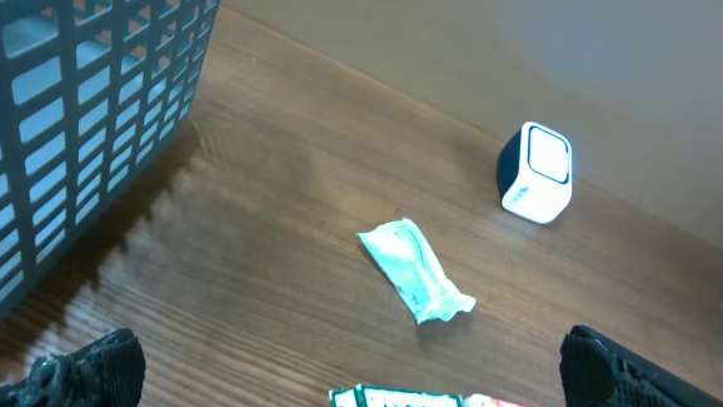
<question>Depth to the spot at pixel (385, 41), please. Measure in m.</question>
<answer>0.653 meters</answer>
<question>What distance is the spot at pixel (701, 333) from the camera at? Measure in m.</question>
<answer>0.586 meters</answer>
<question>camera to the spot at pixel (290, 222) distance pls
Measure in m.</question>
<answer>0.419 meters</answer>
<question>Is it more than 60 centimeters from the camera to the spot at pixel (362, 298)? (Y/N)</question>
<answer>N</answer>
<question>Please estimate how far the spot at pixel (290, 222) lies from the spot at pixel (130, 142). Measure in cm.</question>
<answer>16.6 centimeters</answer>
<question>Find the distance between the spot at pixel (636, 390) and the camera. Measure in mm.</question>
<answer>72 millimeters</answer>
